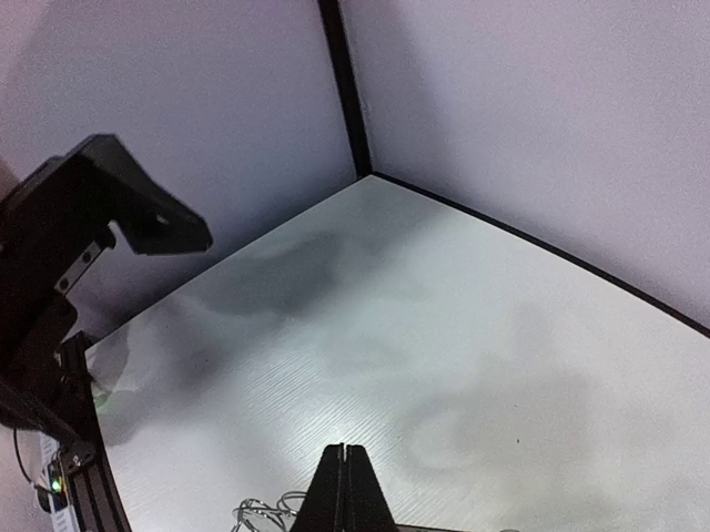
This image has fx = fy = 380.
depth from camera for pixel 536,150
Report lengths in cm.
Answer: 50.2 cm
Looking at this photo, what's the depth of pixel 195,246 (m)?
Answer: 0.152 m
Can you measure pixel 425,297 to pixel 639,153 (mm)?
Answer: 360 mm
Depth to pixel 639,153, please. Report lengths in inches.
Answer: 14.3 in
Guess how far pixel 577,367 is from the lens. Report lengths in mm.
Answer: 390 mm
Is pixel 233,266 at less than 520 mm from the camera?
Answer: No
